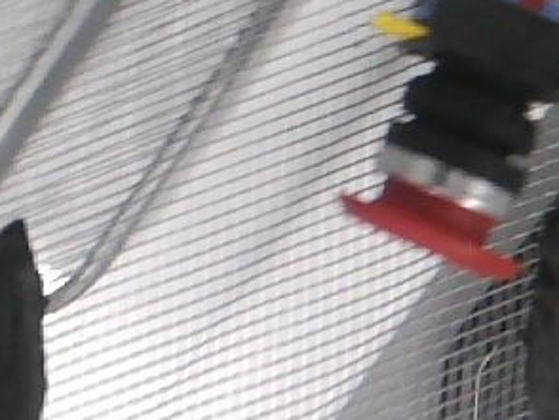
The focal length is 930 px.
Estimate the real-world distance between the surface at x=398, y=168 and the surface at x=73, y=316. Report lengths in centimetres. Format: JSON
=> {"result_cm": 15.5}
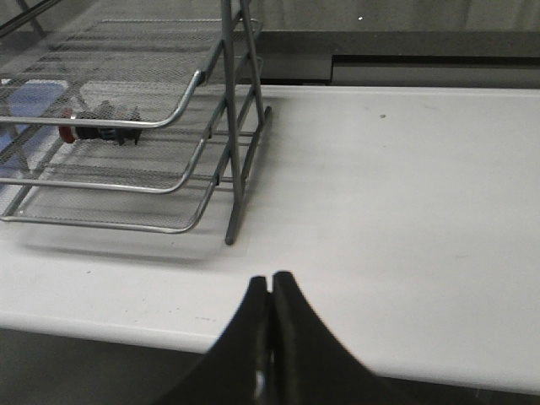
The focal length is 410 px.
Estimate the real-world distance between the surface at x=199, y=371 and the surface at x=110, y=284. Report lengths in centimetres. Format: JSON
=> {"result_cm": 39.5}
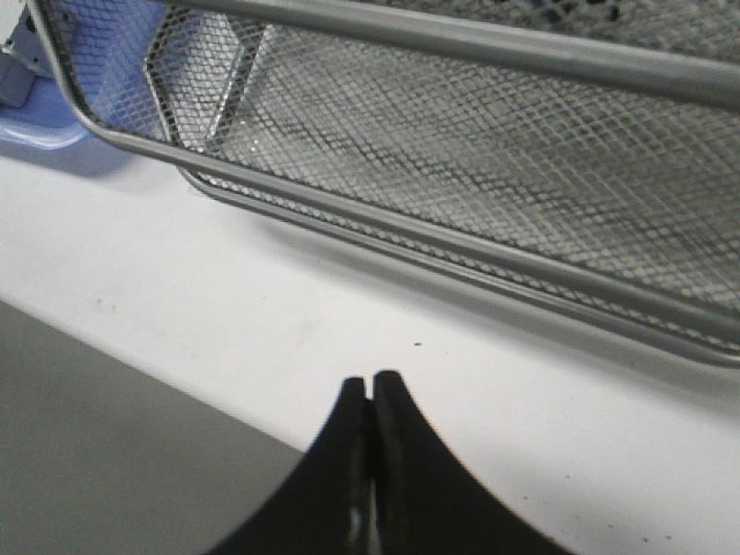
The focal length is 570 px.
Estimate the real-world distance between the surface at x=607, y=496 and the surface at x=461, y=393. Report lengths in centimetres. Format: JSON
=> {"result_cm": 6.3}
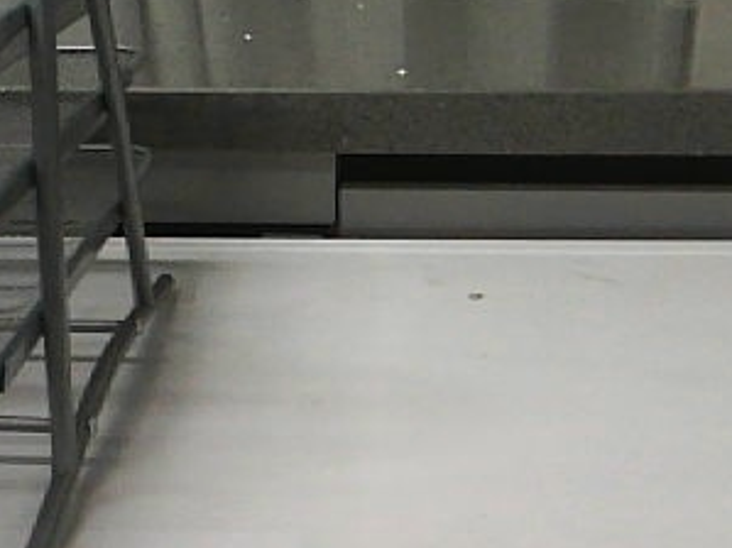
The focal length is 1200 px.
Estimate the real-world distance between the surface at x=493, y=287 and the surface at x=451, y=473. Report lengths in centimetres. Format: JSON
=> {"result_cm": 19.7}
